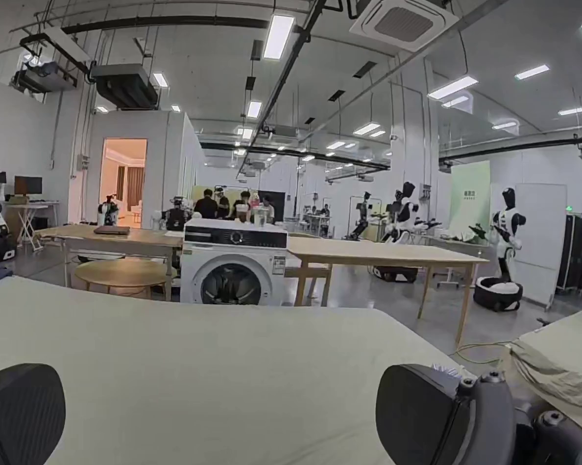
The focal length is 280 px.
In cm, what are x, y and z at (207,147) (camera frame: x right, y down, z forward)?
(-242.7, -260.7, 787.8)

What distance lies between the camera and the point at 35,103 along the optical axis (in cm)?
361.3

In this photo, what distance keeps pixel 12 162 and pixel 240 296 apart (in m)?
5.365

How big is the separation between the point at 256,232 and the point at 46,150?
19.591 feet

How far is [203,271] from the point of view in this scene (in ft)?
4.760

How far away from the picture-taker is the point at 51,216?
14.038 feet

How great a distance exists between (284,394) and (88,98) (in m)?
7.007

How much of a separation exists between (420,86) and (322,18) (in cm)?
298.7

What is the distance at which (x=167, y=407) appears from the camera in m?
0.433

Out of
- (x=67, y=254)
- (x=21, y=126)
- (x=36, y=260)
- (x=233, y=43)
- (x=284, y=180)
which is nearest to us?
(x=67, y=254)

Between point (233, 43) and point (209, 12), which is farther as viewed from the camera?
point (233, 43)

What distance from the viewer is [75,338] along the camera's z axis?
1.832ft

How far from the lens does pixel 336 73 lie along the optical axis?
7579 millimetres

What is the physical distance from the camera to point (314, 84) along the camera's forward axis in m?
8.376

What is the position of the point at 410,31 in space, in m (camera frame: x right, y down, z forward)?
(1.619, -2.368, 2.681)

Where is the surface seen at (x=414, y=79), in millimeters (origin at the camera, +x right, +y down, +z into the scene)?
(3367, -3779, 6147)

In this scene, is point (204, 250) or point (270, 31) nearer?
point (204, 250)

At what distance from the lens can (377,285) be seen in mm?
4076

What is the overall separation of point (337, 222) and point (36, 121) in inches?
317.71

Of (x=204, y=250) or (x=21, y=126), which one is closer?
(x=204, y=250)

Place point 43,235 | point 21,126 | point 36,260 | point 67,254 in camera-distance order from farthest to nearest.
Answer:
1. point 21,126
2. point 36,260
3. point 67,254
4. point 43,235

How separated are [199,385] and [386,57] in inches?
319.98

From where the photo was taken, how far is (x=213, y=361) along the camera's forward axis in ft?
2.122
